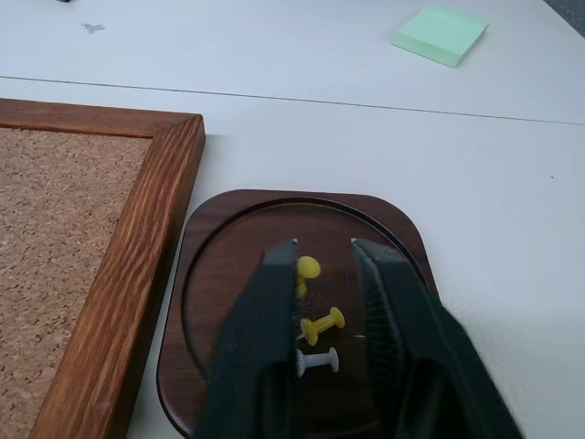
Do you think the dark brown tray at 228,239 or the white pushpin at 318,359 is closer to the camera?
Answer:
The white pushpin
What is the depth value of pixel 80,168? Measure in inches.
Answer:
5.8 inches
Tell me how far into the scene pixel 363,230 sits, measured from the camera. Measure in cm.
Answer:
14.5 centimetres
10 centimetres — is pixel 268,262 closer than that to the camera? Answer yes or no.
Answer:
Yes
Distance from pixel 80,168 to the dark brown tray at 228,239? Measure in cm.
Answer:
7.0 centimetres
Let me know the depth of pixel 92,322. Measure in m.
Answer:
0.107 metres
